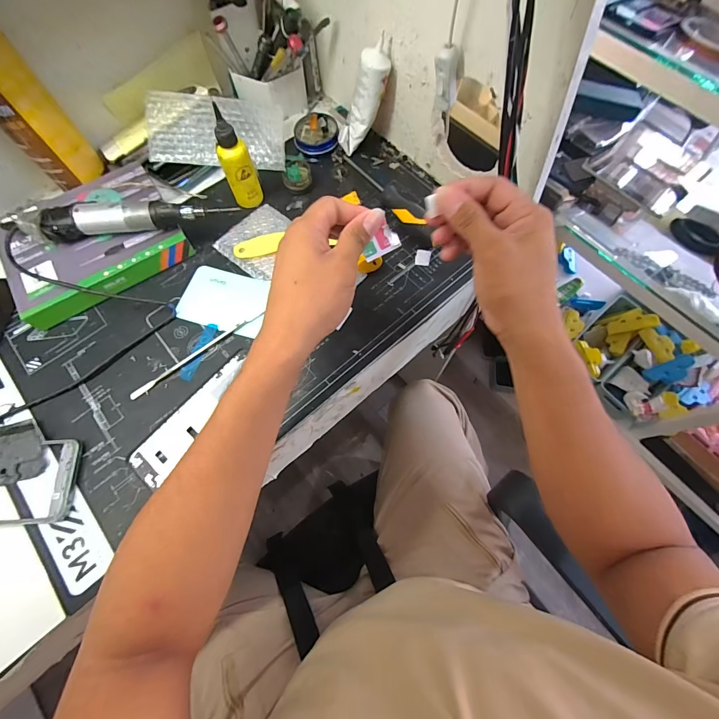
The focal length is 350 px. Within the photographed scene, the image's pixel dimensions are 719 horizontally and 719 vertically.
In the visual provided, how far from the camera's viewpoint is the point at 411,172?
1.564ft

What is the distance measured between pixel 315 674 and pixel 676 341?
971 mm

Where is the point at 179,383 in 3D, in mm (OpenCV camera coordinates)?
(-195, 26, 375)

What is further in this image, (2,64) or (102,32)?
(102,32)

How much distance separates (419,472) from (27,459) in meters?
0.469

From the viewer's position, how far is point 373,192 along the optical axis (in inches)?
18.31

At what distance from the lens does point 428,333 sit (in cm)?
47.1

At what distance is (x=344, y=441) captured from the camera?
1.128m

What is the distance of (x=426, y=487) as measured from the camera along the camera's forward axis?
20.32 inches

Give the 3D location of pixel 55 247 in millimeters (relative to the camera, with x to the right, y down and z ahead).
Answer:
(-357, -131, 407)

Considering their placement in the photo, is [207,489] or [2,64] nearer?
[207,489]

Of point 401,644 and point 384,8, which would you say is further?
point 384,8

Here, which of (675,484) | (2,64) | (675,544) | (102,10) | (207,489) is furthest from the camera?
(675,484)

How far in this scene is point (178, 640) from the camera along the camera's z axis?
23.6 centimetres

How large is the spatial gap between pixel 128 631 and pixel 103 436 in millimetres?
205

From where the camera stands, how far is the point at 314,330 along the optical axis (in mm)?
262

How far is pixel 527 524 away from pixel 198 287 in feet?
1.654

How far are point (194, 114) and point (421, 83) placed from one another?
290mm

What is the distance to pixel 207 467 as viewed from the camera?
0.251 metres

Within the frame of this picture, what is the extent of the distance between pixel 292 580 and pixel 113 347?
1.337 feet

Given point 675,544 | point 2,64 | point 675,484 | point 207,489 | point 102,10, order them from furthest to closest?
point 675,484 → point 102,10 → point 2,64 → point 675,544 → point 207,489

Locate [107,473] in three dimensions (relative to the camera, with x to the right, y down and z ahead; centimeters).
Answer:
(-24.9, 11.2, 34.2)

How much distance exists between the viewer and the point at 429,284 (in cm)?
41.4
